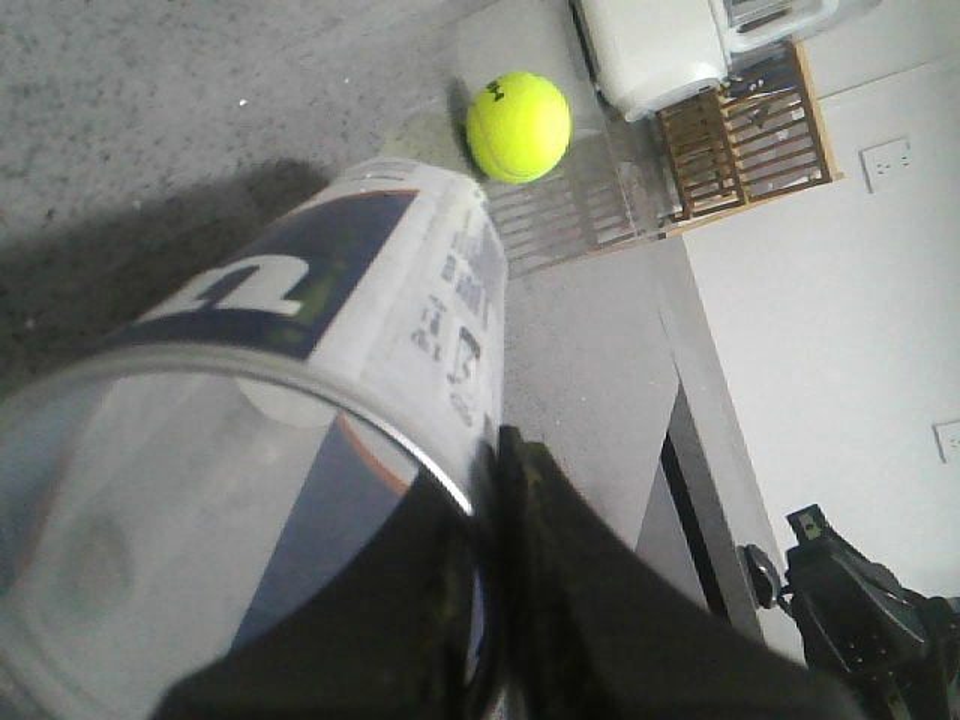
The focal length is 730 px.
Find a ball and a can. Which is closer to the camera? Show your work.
Ball: at (518, 119), depth: about 43.5 cm
Can: at (195, 476), depth: about 15.6 cm
Depths: 15.6 < 43.5
Closer to the camera: can
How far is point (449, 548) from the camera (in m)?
0.087
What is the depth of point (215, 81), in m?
0.251
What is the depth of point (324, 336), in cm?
10.4
